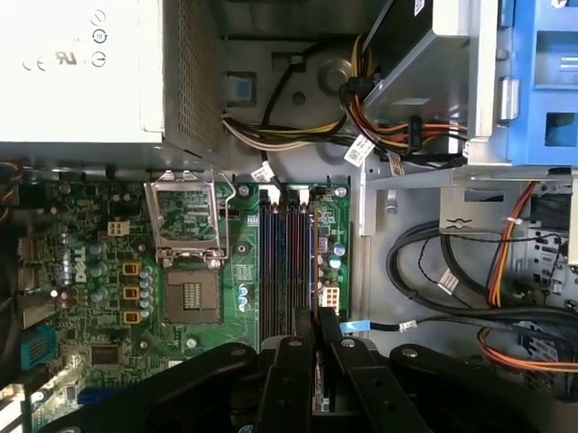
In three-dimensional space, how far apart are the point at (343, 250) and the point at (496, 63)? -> Looks like 6.5 inches.
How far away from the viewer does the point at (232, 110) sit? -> 10.5 inches from the camera.
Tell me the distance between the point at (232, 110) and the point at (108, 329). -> Approximately 7.5 inches.
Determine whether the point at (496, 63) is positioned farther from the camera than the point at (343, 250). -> Nope
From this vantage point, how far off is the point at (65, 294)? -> 10.4 inches from the camera.
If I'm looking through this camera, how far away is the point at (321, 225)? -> 10.5 inches, roughly.
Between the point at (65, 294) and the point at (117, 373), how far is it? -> It comes to 2.9 inches.
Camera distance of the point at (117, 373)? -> 10.7 inches, roughly.
